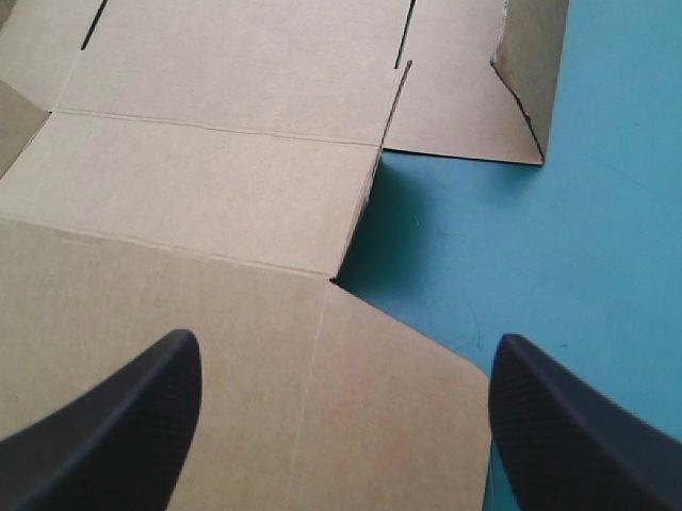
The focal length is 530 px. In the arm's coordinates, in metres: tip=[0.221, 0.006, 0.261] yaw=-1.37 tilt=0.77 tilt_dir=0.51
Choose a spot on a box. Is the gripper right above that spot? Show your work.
Box: at (214, 203)
Where the gripper would land: (433, 407)
Offset right in the image ≈ -0.143 m
Offset up in the image ≈ 0.131 m
Image right, in the arm's axes = (cos(yaw), sin(yaw)) = (cos(-1.37), sin(-1.37)) = (0.199, -0.980)
Image up, in the arm's axes = (-sin(yaw), cos(yaw)) = (0.980, 0.199)
Move = offset right × image right + offset up × image up = -0.143 × (0.199, -0.980) + 0.131 × (0.980, 0.199) = (0.100, 0.166) m
Goal = tip + move = (0.221, 0.006) + (0.100, 0.166) = (0.321, 0.172) m
Distance to move = √(0.100² + 0.166²) = 0.194 m
Lined up (within 0.02 m)? 0.194 ≥ 0.02, so no
